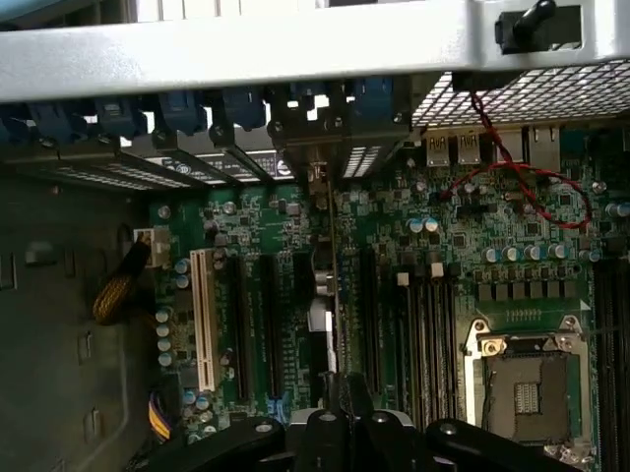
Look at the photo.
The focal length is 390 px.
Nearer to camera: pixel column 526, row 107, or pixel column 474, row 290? Pixel column 526, row 107.
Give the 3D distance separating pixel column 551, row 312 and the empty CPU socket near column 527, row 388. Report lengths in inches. 2.0 inches.
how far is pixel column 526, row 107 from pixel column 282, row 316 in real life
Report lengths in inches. 6.9 inches.
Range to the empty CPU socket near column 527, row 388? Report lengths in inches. 9.4 inches.
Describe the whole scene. An open metal computer case fills the view, with a row of blue clips along the expansion slot brackets near the top and a green motherboard below them. The board has expansion slots, memory slots and a CPU socket on the right, and a twisted red and black wire hangs over it. A dark gripper reaches in from the bottom edge, near a card standing upright in the middle of the board.
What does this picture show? It shows the inside of an open computer case with a green motherboard, seen from a camera mounted behind a black gripper.
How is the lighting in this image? Dim and uneven, with dark shadows
